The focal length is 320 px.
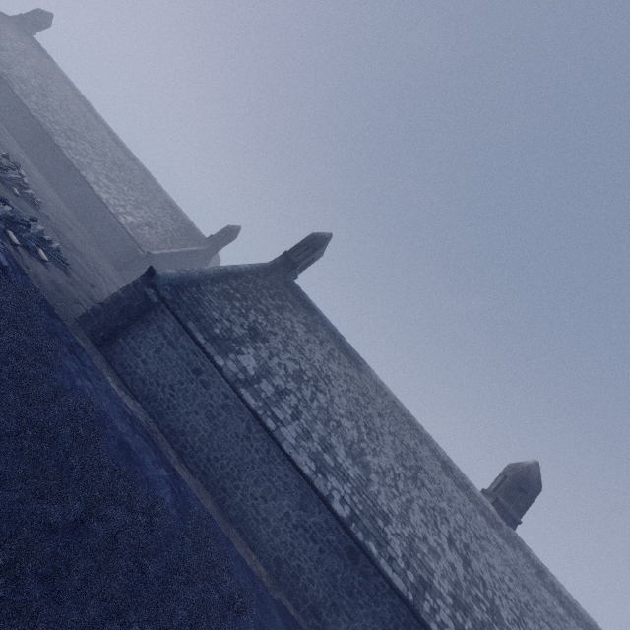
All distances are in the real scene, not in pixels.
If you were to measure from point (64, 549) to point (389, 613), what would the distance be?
416 inches

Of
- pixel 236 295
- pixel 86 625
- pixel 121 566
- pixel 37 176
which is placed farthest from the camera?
pixel 37 176

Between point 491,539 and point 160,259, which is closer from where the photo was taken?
point 491,539

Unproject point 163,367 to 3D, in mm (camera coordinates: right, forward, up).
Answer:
(-5625, 11727, -1961)

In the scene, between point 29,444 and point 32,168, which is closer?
point 29,444

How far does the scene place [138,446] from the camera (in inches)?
349

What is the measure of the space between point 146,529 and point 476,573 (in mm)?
14268

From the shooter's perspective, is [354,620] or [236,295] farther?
[236,295]

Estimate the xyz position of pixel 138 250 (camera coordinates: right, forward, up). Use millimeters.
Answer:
(-16355, 29156, 5968)

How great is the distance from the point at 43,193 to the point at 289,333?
77.5 ft

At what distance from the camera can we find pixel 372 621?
10320mm

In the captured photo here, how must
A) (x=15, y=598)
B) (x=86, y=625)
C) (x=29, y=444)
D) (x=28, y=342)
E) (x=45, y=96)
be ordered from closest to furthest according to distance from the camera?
(x=15, y=598), (x=86, y=625), (x=29, y=444), (x=28, y=342), (x=45, y=96)

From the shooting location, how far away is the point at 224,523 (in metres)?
10.2

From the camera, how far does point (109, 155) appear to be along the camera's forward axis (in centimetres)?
3616

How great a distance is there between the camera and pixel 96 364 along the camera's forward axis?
10.4 m

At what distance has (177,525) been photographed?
25.5 ft

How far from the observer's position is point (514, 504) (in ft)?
59.9

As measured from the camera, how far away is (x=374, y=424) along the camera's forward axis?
15.6m

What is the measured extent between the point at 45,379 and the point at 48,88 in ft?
160

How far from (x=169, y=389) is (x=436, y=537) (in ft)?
40.9

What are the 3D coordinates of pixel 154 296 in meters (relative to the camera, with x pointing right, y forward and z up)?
(-6.20, 12.14, 0.70)

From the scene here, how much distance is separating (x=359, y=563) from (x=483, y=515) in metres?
10.2

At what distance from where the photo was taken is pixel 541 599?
15469mm
